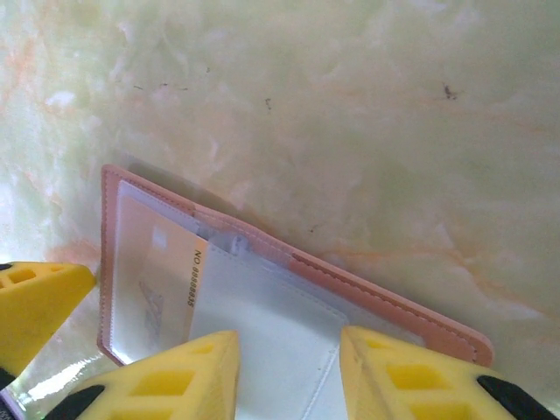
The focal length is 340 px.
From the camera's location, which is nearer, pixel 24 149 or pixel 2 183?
pixel 24 149

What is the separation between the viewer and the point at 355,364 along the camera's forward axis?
0.245 ft

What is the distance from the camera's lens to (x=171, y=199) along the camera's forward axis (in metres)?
0.138

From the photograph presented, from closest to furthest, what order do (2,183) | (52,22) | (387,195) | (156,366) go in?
1. (156,366)
2. (387,195)
3. (52,22)
4. (2,183)

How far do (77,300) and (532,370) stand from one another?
200mm

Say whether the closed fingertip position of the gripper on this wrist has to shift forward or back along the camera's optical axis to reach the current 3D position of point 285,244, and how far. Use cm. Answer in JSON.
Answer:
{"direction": "forward", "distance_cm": 2.0}

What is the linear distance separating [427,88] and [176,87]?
9.2 centimetres

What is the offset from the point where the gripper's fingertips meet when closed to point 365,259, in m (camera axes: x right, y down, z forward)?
(0.023, -0.022, 0.007)

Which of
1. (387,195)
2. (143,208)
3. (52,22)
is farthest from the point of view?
(52,22)

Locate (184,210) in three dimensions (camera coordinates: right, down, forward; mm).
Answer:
(-39, 0, 135)

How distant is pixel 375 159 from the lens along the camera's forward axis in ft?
0.309

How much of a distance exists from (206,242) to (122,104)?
7.5 centimetres

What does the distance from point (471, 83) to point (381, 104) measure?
2.1cm

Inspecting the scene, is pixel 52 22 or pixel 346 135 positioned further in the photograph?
pixel 52 22

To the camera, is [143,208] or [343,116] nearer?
[343,116]

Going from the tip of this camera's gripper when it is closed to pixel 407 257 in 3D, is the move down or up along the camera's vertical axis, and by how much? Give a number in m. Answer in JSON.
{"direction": "up", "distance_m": 0.023}

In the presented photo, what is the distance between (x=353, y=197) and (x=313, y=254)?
23 millimetres

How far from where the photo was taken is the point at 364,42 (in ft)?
0.298

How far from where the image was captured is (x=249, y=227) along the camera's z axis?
12.1cm

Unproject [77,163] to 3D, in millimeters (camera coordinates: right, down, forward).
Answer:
(-108, -25, 178)

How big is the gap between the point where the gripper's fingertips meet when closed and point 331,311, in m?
0.019

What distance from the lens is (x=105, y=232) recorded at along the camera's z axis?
0.166 m

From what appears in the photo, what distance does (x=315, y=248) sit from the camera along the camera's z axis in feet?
0.357

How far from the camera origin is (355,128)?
96mm

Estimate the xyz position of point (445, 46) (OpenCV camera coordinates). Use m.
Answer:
(0.039, -0.039, 0.081)

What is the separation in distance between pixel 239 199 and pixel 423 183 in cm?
6.3

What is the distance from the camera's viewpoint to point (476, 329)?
87 millimetres
